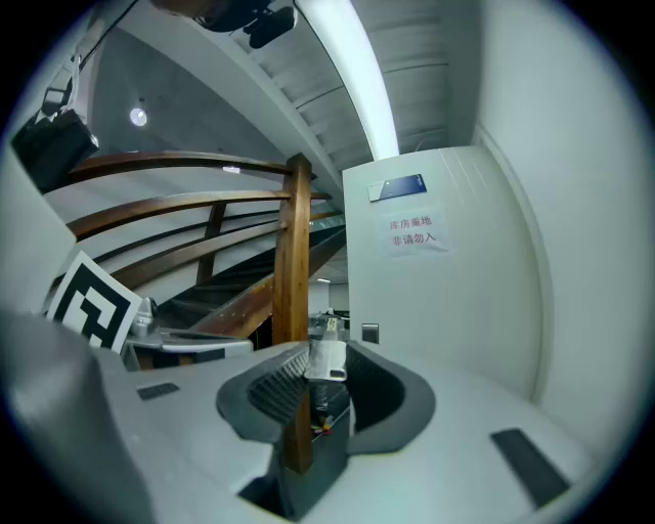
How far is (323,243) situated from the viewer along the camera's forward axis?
149.4 cm

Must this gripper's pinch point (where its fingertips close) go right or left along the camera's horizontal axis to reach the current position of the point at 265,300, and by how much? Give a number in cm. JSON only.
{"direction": "left", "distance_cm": 33.1}

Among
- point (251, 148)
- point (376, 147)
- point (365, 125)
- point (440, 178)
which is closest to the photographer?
point (440, 178)

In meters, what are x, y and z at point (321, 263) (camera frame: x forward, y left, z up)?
(1.405, 0.065, -0.014)

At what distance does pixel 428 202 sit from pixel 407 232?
17.7cm

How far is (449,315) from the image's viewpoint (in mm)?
474

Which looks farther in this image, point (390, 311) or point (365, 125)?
point (365, 125)

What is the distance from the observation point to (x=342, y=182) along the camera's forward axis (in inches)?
58.94

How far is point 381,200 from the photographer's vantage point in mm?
692

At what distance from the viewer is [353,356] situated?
0.092 m

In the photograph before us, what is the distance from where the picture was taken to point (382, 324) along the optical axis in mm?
582

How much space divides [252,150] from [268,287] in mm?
1410

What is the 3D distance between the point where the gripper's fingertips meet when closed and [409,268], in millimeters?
579

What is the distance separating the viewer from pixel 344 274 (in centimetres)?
424.6

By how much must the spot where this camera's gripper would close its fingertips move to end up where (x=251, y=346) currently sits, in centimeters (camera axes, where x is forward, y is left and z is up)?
(5.5, 8.7, -4.9)

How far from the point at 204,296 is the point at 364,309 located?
122.4 cm

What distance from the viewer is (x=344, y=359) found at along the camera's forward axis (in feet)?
0.324

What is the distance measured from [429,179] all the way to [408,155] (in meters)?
0.197

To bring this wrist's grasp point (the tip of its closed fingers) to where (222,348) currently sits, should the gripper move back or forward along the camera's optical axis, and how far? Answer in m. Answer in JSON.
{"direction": "forward", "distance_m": 0.020}

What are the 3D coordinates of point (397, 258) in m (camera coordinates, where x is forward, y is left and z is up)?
(0.610, -0.285, 0.015)

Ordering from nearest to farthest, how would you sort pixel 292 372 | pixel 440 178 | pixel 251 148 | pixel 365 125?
pixel 292 372, pixel 440 178, pixel 365 125, pixel 251 148

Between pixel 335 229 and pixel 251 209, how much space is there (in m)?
1.272

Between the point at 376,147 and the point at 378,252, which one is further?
the point at 376,147

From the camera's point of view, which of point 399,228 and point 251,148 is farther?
point 251,148

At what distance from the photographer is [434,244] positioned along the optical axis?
0.552 m

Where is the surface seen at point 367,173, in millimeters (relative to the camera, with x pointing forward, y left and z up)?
(755, -210, 479)

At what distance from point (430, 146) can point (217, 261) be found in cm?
252.7
